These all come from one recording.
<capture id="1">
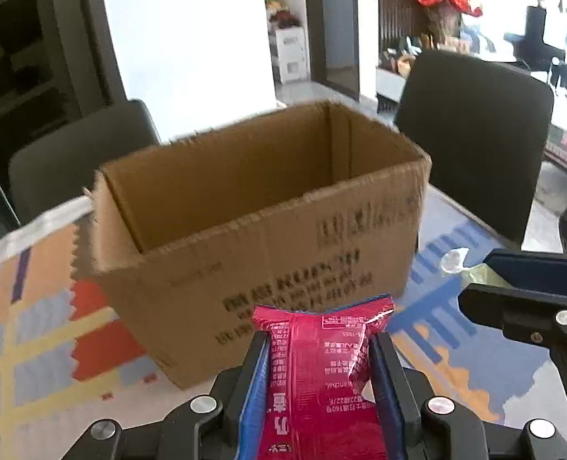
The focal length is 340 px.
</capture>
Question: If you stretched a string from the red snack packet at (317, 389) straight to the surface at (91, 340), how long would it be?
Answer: approx. 12.7 inches

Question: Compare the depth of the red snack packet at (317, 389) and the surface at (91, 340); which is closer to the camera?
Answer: the red snack packet at (317, 389)

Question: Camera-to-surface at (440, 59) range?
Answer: approx. 26.5 inches

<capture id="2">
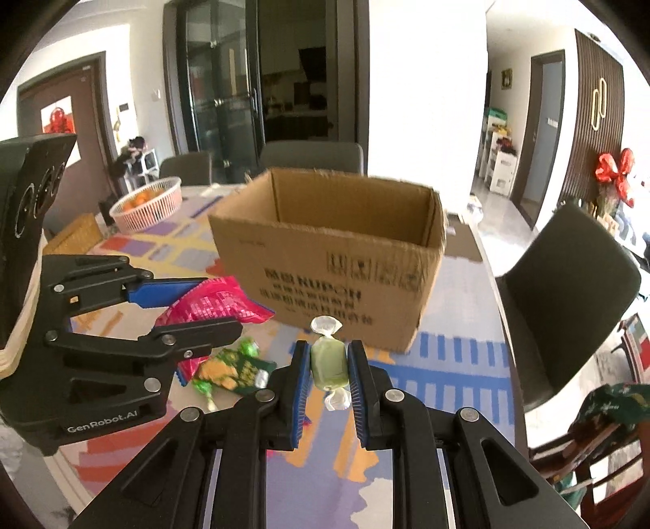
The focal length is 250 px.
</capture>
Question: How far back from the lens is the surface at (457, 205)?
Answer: approx. 49.5 inches

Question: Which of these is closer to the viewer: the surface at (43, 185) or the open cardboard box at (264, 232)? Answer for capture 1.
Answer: the open cardboard box at (264, 232)

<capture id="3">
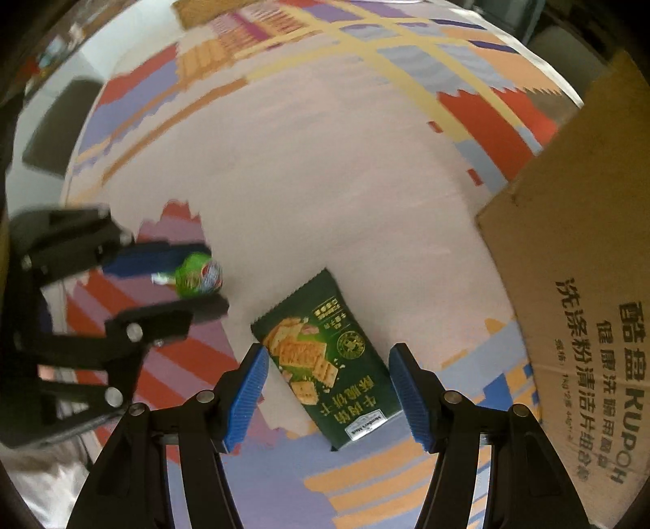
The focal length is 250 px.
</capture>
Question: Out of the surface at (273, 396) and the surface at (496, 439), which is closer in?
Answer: the surface at (496, 439)

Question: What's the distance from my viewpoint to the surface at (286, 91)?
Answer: approx. 6.3 inches

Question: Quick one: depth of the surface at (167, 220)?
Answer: approx. 5.7 inches

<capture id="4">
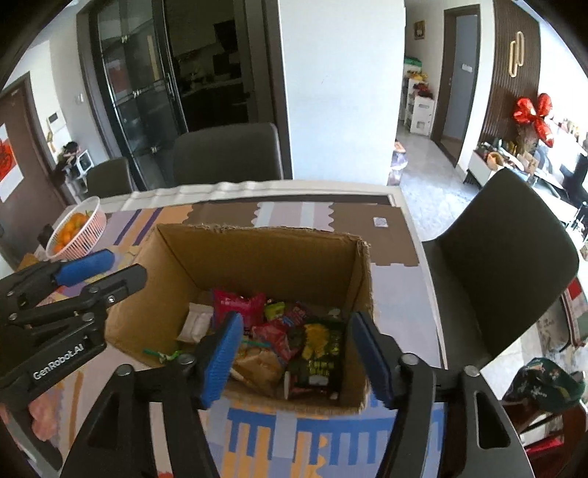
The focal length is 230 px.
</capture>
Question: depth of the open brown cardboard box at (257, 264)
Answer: approx. 9.8 inches

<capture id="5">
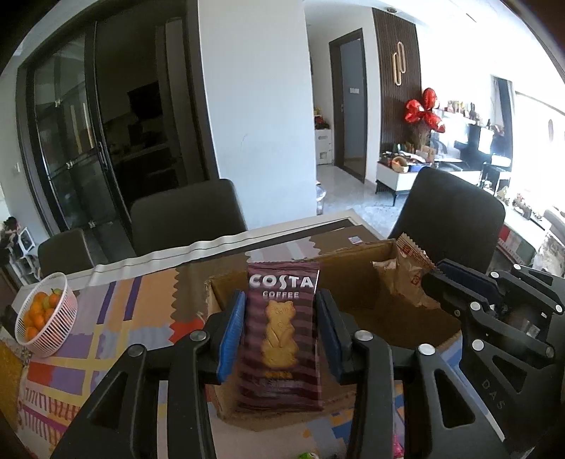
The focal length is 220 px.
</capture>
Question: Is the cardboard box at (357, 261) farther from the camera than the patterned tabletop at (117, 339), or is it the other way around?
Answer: the patterned tabletop

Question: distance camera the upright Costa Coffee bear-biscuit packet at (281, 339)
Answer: approx. 4.1 inches

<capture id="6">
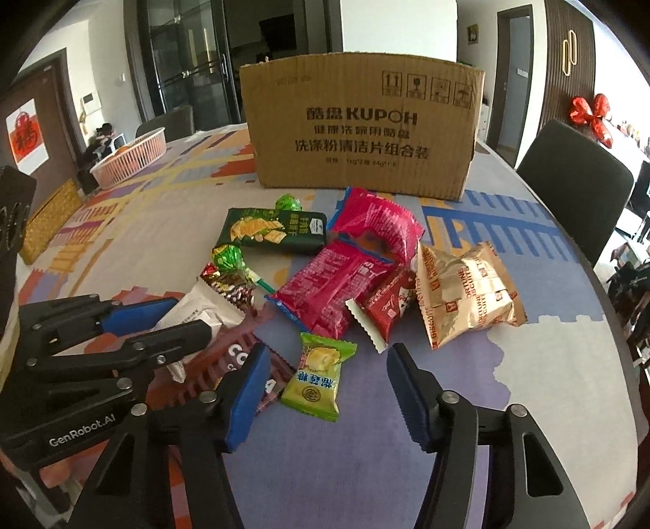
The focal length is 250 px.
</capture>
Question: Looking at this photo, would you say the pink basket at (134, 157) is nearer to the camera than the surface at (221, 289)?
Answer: no

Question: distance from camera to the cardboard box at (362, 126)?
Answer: approx. 7.8 inches

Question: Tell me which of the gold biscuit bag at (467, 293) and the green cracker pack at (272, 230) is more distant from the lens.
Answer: the green cracker pack

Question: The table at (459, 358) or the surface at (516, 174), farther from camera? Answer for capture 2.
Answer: the surface at (516, 174)

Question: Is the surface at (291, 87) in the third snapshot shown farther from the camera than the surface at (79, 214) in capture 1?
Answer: no

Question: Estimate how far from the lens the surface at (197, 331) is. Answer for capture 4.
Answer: approx. 10.1 inches

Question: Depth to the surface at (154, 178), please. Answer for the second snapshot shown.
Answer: approx. 64.7 inches

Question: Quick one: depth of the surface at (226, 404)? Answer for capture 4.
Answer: approx. 9.1 inches

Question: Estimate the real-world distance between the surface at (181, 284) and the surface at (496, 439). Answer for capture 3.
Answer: approx. 6.2 inches

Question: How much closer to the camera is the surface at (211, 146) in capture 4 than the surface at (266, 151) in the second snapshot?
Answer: 6.7 inches

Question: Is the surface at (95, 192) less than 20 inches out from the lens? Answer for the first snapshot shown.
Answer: yes

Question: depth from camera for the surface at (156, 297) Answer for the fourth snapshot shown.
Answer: approx. 8.9 inches

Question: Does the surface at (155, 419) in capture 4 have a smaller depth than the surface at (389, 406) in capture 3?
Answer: no

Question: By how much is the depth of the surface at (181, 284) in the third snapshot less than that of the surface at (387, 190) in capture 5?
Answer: 80.8 inches

